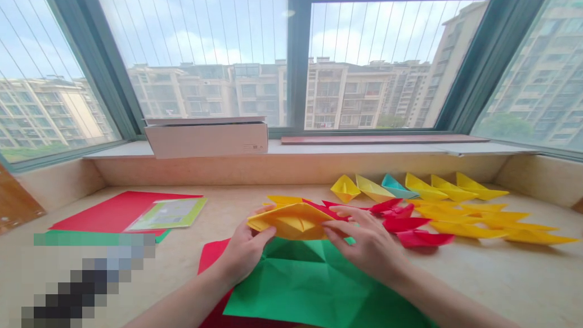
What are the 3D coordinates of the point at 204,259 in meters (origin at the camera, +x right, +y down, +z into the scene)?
(-0.162, 0.235, 0.313)

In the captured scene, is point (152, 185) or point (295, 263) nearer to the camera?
point (295, 263)

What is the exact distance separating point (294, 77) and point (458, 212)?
0.798m

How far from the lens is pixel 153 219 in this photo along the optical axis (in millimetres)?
445

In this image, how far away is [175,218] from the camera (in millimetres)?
447

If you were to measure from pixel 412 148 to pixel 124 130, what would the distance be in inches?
47.87

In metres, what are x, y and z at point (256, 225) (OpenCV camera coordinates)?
(-0.058, 0.134, 0.287)

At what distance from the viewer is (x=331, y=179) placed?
0.690 m

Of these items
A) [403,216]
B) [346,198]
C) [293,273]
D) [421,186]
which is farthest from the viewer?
[421,186]

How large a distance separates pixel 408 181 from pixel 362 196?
18.5cm

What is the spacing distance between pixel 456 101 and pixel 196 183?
1226mm

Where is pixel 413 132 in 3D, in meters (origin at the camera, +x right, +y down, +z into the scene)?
(0.580, -0.201, 0.912)

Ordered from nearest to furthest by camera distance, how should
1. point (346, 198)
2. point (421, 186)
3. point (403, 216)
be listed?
point (403, 216) → point (346, 198) → point (421, 186)

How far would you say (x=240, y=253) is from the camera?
0.241 m

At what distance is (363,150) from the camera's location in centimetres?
70.3

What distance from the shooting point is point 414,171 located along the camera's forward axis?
0.698 meters

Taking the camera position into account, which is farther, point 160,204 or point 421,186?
point 421,186

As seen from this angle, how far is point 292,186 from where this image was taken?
0.671 metres

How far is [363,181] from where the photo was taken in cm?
63.0

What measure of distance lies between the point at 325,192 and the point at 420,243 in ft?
0.932

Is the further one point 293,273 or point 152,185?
point 152,185

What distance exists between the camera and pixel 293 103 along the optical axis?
788mm

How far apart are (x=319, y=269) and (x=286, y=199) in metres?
0.228
